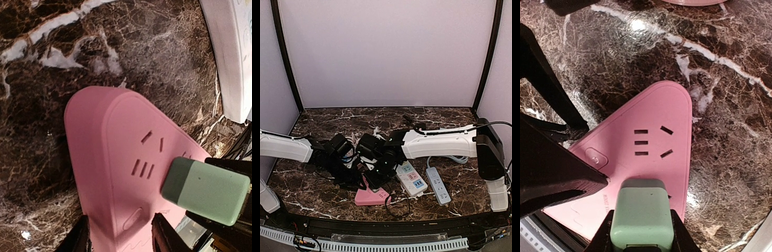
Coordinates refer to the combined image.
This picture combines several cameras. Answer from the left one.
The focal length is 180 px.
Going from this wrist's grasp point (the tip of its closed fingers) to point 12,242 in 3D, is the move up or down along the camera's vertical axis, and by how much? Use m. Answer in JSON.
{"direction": "down", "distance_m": 0.025}

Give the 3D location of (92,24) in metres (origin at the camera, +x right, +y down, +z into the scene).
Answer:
(-0.016, -0.048, 0.075)

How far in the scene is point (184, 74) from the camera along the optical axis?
0.432ft

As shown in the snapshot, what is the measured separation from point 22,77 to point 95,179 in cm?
5.3

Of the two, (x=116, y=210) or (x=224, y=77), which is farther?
(x=224, y=77)

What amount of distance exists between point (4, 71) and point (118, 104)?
0.161 feet

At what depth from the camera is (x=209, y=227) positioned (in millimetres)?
79

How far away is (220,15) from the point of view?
0.109 m

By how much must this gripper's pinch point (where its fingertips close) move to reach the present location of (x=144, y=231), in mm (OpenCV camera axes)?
(14, 9, 3)

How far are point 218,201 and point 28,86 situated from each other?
101 mm

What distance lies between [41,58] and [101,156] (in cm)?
4.8

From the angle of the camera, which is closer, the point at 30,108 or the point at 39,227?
the point at 30,108

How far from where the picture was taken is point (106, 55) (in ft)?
0.282

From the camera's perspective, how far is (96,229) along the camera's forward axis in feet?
0.282

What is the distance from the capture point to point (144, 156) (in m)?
0.079

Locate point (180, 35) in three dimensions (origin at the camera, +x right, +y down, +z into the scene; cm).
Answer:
(4.0, -6.4, 11.4)

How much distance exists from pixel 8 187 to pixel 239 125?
0.355 meters

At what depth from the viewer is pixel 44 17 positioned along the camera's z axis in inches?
2.38

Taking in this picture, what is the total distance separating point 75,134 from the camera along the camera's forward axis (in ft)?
0.245

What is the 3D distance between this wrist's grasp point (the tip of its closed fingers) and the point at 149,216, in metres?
0.016

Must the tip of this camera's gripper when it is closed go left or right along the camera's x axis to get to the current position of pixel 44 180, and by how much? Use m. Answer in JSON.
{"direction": "left", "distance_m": 0.043}

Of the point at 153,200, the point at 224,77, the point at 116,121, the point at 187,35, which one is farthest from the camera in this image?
the point at 224,77

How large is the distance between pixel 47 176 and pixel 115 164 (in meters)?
0.046

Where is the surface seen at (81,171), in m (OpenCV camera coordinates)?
(-0.020, 0.021, 0.079)

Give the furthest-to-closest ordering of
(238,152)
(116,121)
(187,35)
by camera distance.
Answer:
1. (238,152)
2. (187,35)
3. (116,121)

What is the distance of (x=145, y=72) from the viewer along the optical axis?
0.106m

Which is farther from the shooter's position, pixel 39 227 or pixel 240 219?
pixel 39 227
